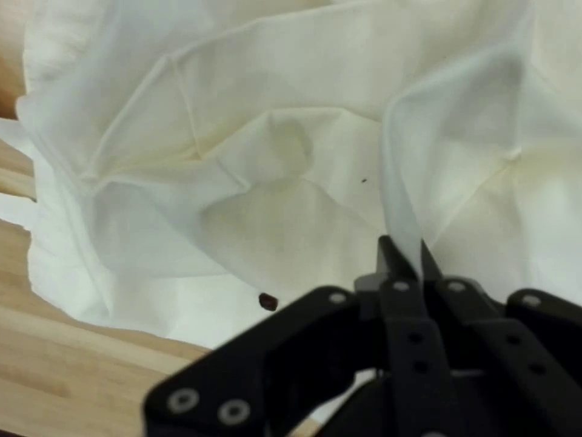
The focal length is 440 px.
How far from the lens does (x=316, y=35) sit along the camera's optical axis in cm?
19.8

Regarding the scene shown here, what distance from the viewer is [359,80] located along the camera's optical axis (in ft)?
0.661

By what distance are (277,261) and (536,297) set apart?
13.4cm

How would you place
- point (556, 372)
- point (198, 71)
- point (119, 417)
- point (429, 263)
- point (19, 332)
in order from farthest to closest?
point (119, 417)
point (19, 332)
point (198, 71)
point (429, 263)
point (556, 372)

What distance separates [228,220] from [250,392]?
149mm

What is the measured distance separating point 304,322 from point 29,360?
0.385 m

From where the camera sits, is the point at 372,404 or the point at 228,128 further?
the point at 228,128

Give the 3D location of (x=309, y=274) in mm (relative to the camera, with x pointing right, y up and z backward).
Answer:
(10, -28, -226)

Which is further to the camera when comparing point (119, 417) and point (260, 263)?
point (119, 417)

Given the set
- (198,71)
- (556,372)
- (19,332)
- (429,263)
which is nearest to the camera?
(556,372)

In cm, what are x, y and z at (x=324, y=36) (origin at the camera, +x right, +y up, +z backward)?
(1.5, 8.1, -19.7)

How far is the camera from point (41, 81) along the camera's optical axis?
231 millimetres

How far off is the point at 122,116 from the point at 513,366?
0.680ft

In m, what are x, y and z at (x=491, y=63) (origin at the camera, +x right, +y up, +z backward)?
(0.082, 0.063, -0.175)

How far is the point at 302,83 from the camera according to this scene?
0.682 feet

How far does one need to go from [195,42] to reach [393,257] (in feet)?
0.449

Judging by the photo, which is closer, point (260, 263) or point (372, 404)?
point (372, 404)

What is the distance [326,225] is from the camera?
8.66 inches

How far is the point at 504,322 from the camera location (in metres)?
0.099

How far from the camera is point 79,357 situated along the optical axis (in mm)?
386

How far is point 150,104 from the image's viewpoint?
0.224 metres

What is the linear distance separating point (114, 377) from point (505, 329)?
0.372 m

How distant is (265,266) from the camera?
0.754ft
